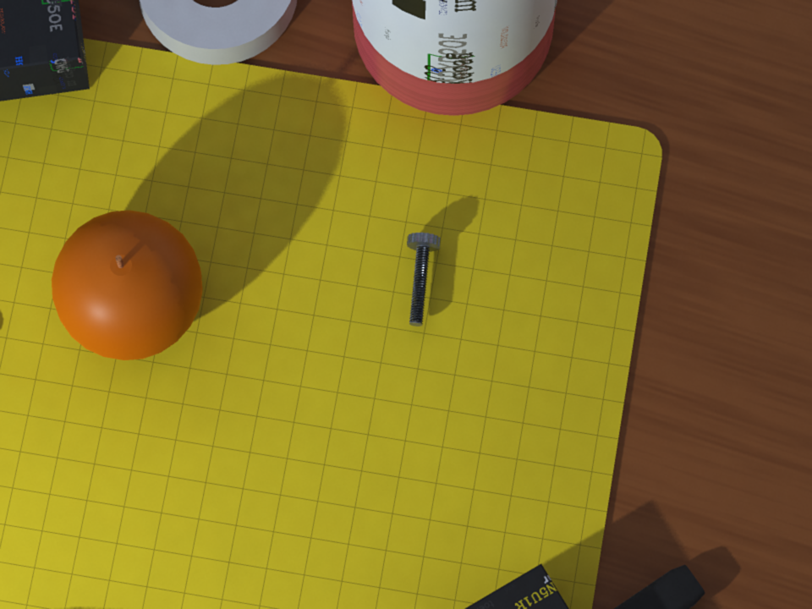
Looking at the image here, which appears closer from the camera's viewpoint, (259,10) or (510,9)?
(510,9)

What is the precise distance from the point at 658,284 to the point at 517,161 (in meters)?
0.081

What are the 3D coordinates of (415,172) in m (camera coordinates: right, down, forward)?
(0.004, -0.057, 1.320)

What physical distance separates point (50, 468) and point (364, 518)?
0.134 metres

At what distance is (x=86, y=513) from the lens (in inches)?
50.33

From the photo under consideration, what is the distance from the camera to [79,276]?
1.251 metres

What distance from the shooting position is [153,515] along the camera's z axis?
4.194ft

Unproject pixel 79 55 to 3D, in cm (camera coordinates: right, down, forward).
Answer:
(-13.9, -10.6, 129.5)

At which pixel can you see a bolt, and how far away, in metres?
(420, 271), 1.298 metres

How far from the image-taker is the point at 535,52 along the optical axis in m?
1.302

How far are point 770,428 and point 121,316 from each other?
0.278m

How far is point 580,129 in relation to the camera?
4.349 ft

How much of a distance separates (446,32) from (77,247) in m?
0.176

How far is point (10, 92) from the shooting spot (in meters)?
1.320

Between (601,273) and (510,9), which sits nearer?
(510,9)

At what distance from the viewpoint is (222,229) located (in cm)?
131.3

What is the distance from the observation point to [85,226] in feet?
4.155
